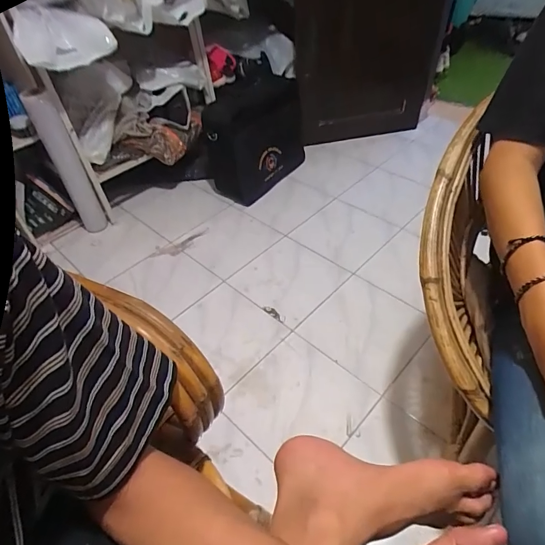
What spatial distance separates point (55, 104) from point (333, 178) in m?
1.084

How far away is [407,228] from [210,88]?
1005mm

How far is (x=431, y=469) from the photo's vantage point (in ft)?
1.316

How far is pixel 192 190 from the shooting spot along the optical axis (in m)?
1.731

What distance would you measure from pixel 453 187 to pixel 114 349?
0.516 metres

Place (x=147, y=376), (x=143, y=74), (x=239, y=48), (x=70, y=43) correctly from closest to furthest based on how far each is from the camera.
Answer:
(x=147, y=376)
(x=70, y=43)
(x=143, y=74)
(x=239, y=48)

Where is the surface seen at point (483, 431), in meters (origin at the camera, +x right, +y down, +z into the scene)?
(0.345, 0.261, 0.636)

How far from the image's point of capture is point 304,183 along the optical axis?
1696 mm

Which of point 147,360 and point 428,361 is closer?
point 147,360

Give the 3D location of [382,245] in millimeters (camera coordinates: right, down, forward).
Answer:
(376, -93, 1325)

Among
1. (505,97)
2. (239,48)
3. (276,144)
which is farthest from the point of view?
(239,48)

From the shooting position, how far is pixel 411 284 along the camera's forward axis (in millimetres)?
1267

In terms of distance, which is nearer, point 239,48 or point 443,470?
point 443,470

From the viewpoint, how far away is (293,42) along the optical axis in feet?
6.061

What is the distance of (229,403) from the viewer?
38.97 inches

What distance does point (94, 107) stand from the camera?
1488 millimetres

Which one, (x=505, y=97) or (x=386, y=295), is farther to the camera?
(x=386, y=295)

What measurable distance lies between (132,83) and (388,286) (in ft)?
4.183

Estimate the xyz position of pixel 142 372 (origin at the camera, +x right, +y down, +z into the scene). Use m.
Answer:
(-0.120, 0.093, 0.360)

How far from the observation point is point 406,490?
38.3 centimetres

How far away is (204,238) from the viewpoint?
58.59 inches

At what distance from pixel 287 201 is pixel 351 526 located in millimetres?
1332

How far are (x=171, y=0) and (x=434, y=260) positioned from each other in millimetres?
1396
